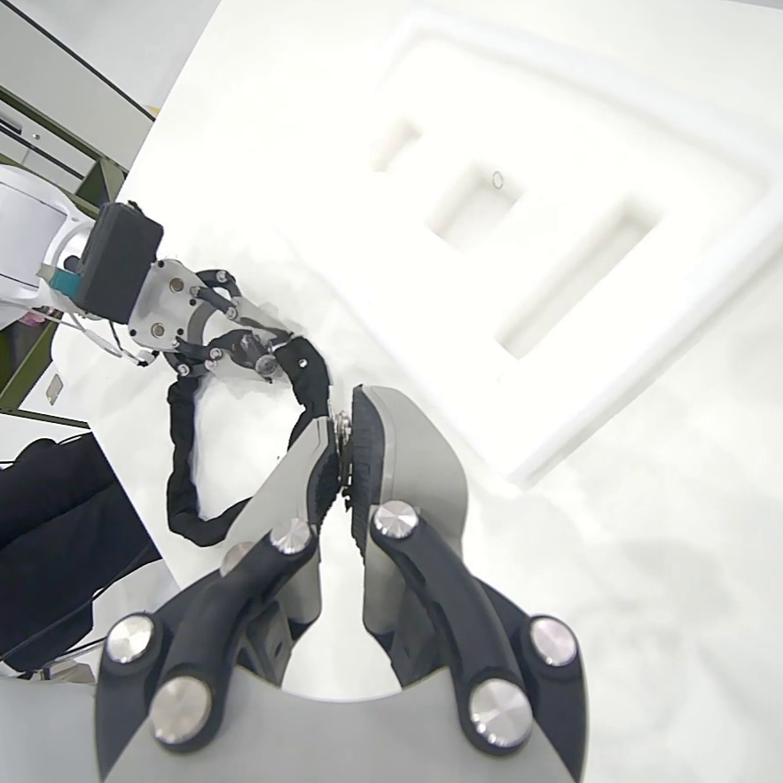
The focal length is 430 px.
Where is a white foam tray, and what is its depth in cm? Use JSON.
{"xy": [529, 219], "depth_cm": 24.6}
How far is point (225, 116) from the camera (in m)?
0.49
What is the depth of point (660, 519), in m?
0.22
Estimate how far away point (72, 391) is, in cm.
59.9
